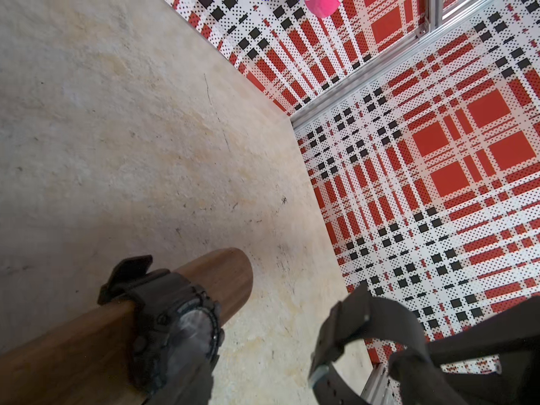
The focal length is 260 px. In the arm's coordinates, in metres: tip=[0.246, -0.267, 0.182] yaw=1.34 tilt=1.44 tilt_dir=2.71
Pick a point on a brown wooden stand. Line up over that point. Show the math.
Brown wooden stand: pixel (49, 397)
Where the gripper would land: (304, 368)
Gap right in the image ~ -0.046 m
Gap up in the image ~ -0.008 m
Image right, in the arm's axes = (cos(yaw), sin(yaw)) = (cos(1.34), sin(1.34)) = (0.229, 0.973)
Image up, in the arm's axes = (-sin(yaw), cos(yaw)) = (-0.973, 0.229)
Move = gap right * image right + gap up * image up = -0.046 * (0.229, 0.973) + (-0.008) * (-0.973, 0.229) = (-0.003, -0.047) m
Goal = tip + move = (0.246, -0.267) + (-0.003, -0.047) = (0.243, -0.314) m
Length of the move = sqrt((-0.003)**2 + (-0.047)**2) = 0.047 m
Lined up before moving (within 0.02 m)? 0.047 >= 0.02, so no
